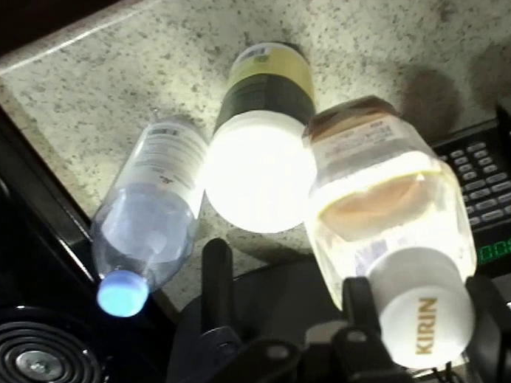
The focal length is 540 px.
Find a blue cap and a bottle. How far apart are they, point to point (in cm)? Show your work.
Blue cap: at (122, 291), depth ≈ 37.4 cm
Bottle: at (388, 218), depth ≈ 19.2 cm
Difference across the image ≈ 16.6 cm
Depth difference = 37.4 − 19.2 = 18.2 cm
Total distance = √(difference across the image² + depth difference²) = √(16.6² + 18.2²) = 24.6 cm
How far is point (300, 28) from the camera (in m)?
0.517
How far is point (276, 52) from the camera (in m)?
0.486
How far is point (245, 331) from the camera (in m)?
0.577
